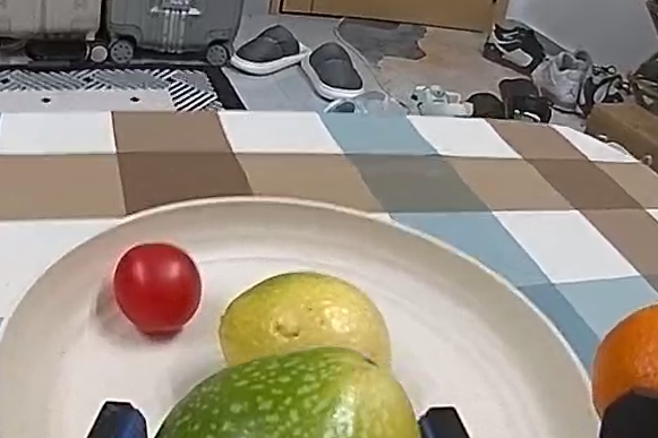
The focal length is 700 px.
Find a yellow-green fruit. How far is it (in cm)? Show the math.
Position in the image: (300, 309)
Endpoints: (222, 317), (383, 319)
Size in pixels = √((383 − 222)² + (319 − 317)²) = 161 px
True size ≈ 5.6 cm
Depth = focal length × true size ÷ size in pixels = 700 × 5.6 ÷ 161 = 24.3 cm
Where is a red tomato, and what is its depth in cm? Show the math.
Position in the image: (156, 278)
Endpoints: (156, 243), (156, 335)
Size in pixels = 335 − 243 = 92 px
True size ≈ 3.7 cm
Depth = focal length × true size ÷ size in pixels = 700 × 3.7 ÷ 92 = 28.2 cm
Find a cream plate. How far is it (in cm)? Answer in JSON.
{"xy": [470, 344], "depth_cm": 29.2}
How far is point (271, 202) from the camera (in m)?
0.332
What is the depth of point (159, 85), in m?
1.794
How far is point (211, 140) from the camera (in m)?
0.452
